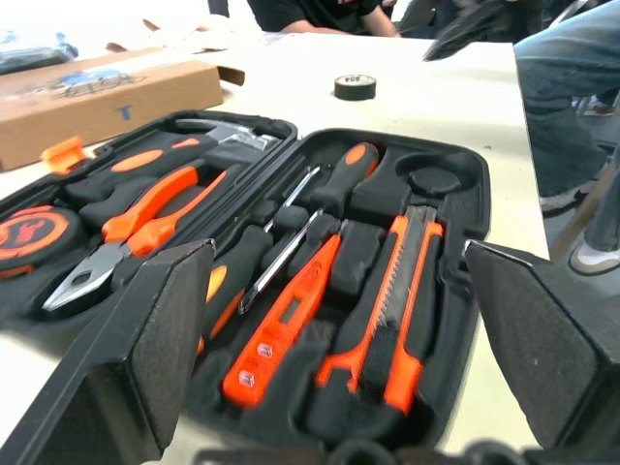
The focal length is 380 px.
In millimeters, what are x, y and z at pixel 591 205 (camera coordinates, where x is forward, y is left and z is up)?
(1031, -775, 73)

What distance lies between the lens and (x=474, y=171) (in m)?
0.266

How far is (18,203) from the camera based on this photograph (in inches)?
9.94

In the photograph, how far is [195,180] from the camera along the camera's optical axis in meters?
0.281

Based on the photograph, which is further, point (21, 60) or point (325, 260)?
point (21, 60)

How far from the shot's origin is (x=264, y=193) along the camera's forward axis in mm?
257

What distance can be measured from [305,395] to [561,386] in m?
0.099

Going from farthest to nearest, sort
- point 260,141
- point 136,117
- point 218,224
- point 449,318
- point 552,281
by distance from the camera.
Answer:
point 136,117
point 260,141
point 218,224
point 449,318
point 552,281

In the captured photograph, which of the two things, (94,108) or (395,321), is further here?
(94,108)

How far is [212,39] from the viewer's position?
0.740 meters

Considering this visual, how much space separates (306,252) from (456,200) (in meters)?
0.103

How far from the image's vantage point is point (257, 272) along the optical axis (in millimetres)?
209

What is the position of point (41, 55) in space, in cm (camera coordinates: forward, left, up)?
(51.8, 36.9, 24.4)

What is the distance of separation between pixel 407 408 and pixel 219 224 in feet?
0.457

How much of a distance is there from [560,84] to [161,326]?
1.143m

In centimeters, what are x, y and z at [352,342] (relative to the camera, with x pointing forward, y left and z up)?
(16.2, -1.8, -4.7)

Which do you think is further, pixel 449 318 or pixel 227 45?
pixel 227 45

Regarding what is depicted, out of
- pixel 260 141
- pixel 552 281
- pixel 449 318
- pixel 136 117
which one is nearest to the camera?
pixel 552 281

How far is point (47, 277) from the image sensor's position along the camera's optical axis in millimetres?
198

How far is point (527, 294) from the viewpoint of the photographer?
0.247ft

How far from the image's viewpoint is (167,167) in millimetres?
288

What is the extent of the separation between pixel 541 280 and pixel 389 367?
0.090m
